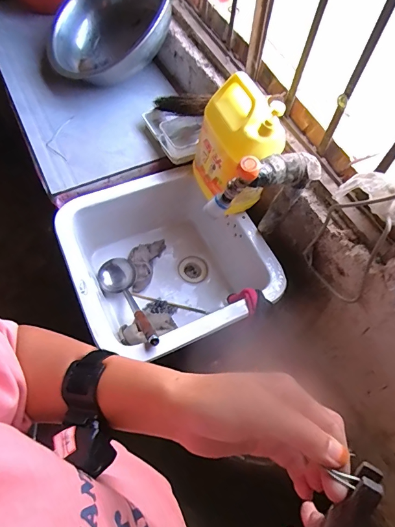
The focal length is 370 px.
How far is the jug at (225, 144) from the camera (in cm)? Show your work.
Edge pixels: (261, 90), (207, 199)
Physical size ~ 27.3 cm
Size in the image = sqrt((261 - 207)**2 + (199 - 90)**2) = 122 px
Distance from the camera = focal length * physical size / size in the image = 370 * 27.3 / 122 = 82.8 cm
